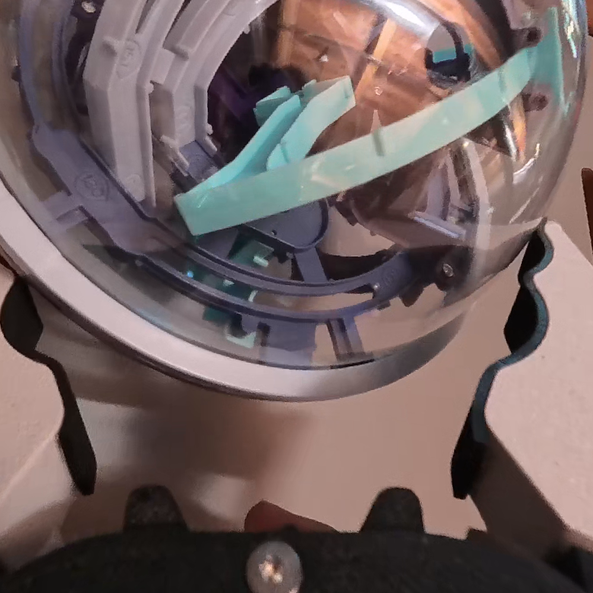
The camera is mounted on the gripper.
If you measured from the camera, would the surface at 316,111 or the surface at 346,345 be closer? surface at 316,111
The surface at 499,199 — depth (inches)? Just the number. 4.0
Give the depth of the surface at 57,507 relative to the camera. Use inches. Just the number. 2.8
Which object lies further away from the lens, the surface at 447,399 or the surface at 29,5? surface at 447,399
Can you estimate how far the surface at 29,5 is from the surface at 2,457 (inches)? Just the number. 3.2
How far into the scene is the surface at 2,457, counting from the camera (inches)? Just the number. 2.6
